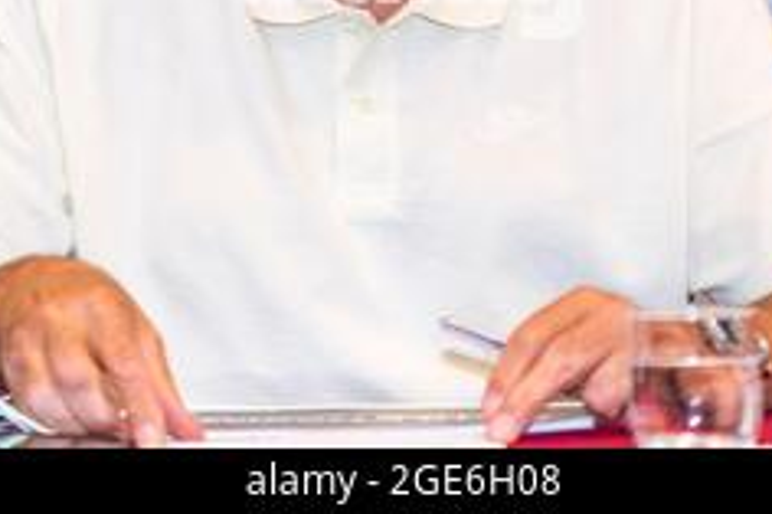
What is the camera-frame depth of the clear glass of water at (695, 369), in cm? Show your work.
Opposite edges: (695, 307), (694, 448)
Actual size parallel to the image plane ≈ 9.5 cm
Size in the image = √((695 - 694)² + (448 - 307)²) = 141 px
Focal length ≈ 5320 px
Distance = focal length × actual size / size in the image = 5320 × 9.5 / 141 = 358.4 cm
